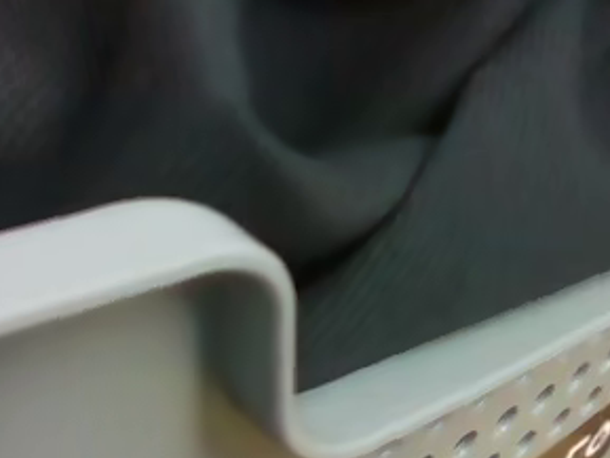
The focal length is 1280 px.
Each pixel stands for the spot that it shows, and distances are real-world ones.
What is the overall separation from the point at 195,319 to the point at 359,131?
6.2 cm

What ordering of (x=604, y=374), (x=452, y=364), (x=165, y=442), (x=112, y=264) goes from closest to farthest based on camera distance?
(x=112, y=264)
(x=165, y=442)
(x=452, y=364)
(x=604, y=374)

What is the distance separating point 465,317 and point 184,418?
47 mm

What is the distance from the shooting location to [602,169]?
172mm

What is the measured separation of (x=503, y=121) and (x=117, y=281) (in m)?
0.08

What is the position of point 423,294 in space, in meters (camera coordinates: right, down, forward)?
(0.014, 0.008, 0.151)

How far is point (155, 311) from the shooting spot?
0.11 meters

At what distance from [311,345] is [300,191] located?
0.065 feet

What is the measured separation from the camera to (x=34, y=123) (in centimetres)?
13.4

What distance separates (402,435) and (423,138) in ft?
0.12

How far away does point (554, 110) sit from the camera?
17.2 cm

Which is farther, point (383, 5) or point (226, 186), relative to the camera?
point (383, 5)

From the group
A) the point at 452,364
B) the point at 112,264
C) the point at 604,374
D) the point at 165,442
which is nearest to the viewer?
the point at 112,264

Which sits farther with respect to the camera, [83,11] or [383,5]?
[383,5]

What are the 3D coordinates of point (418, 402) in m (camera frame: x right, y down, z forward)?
(0.013, 0.020, 0.147)

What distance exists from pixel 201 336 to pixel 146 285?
19 millimetres

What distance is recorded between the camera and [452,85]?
17.0cm

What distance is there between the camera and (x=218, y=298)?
0.11 meters

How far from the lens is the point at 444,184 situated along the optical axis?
6.09 inches

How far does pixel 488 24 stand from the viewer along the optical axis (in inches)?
6.92

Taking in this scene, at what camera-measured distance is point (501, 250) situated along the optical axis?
15.9 centimetres

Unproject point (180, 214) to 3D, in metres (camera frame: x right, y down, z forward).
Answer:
(-0.010, -0.001, 0.104)

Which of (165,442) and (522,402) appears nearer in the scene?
(165,442)
